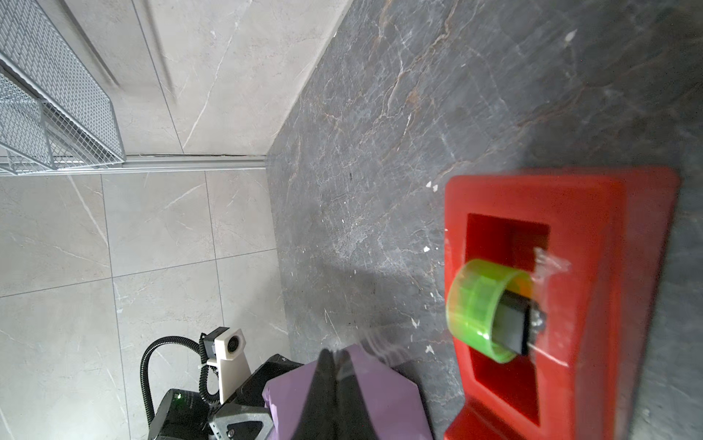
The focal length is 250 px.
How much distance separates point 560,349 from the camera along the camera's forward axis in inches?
3.30

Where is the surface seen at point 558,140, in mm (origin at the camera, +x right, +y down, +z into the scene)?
(117, -39, 130)

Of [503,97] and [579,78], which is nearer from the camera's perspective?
[579,78]

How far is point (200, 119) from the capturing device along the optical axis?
21.59 inches

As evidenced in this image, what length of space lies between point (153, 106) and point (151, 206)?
342 mm

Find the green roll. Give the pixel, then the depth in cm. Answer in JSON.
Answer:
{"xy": [483, 308], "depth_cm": 9.7}

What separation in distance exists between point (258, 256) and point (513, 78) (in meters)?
0.798

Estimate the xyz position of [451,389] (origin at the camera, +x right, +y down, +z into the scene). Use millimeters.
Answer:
(100, 138, 214)

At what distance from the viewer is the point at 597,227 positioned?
7.3 centimetres

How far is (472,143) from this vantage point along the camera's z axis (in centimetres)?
17.2

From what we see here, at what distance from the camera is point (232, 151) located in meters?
0.757

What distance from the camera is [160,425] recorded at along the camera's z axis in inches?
12.83

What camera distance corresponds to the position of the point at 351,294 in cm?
35.9

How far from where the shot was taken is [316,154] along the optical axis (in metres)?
0.412

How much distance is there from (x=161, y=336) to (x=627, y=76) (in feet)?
3.038

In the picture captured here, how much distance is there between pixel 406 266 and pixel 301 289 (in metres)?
0.380

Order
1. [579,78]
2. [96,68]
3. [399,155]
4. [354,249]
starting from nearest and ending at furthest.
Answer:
[579,78], [399,155], [354,249], [96,68]

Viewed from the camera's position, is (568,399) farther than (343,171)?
No
